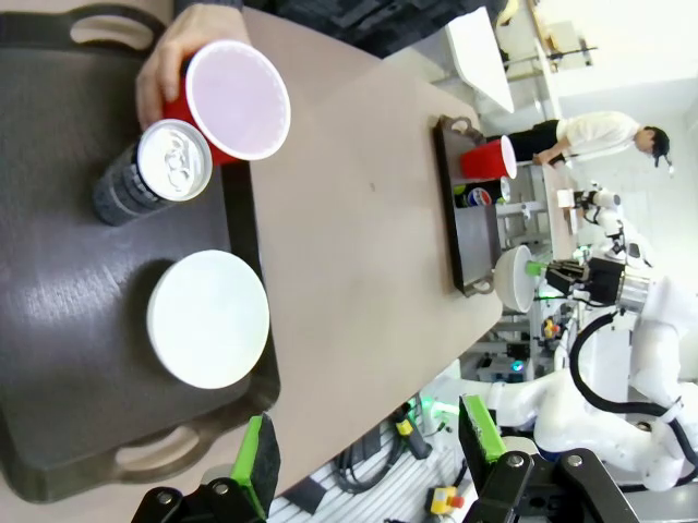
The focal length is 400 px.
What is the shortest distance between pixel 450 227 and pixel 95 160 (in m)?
0.693

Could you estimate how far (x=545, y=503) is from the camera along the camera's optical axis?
75mm

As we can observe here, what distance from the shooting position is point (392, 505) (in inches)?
34.27

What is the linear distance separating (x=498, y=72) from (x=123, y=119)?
4.786 ft

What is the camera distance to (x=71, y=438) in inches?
10.20

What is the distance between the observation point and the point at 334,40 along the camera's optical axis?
1.812 feet

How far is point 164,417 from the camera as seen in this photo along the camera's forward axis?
338mm

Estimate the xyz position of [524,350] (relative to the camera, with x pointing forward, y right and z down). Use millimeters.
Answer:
(2615, 1327, 581)

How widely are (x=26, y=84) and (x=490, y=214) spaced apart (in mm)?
1029

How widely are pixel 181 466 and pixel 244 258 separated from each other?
0.741ft

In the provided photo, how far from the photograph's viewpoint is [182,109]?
262 mm

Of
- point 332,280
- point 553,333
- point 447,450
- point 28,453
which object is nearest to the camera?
point 28,453

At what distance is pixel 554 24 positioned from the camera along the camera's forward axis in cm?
339.8

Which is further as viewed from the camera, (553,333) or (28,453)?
(553,333)

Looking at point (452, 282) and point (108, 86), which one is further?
point (452, 282)

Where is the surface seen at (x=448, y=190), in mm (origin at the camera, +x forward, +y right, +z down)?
(793, 226, -167)

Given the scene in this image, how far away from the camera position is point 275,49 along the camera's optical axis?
1.539 ft

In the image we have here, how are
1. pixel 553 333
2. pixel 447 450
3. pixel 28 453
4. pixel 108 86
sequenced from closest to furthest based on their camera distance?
pixel 28 453 < pixel 108 86 < pixel 447 450 < pixel 553 333

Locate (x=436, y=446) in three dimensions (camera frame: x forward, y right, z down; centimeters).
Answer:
(106.1, 28.3, 51.7)

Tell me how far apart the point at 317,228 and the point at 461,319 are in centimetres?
49.4

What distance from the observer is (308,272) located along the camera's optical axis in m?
0.503

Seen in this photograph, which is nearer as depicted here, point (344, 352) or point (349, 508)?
point (344, 352)

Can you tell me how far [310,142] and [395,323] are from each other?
0.320 metres
